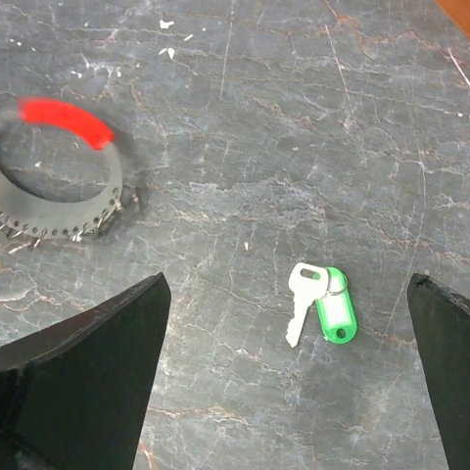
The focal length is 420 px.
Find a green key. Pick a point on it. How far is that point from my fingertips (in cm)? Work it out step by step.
Where the fingertips would meet: at (288, 284), depth ~ 15.0 cm
Green key: at (336, 313), depth ~ 26.6 cm
Forward = object depth - fingertip depth = 26.6 - 15.0 = 11.6 cm
Right of the fingertips ~ 2.9 cm
Down from the fingertips ~ 3.2 cm
Straight-line distance = sqrt(forward**2 + right**2 + down**2) = sqrt(11.6**2 + 2.9**2 + 3.2**2) = 12.4 cm
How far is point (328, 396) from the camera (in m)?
0.263
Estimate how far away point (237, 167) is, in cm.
29.4
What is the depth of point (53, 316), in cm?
28.8
